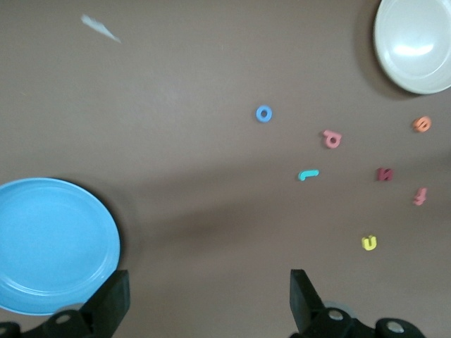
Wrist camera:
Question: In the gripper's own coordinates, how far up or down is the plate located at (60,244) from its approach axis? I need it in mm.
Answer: It's 63 millimeters down in the gripper's frame.

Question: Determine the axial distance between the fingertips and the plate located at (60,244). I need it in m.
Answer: 0.223 meters or so.

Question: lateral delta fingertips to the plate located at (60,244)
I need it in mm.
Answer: Probably 233 millimeters left.

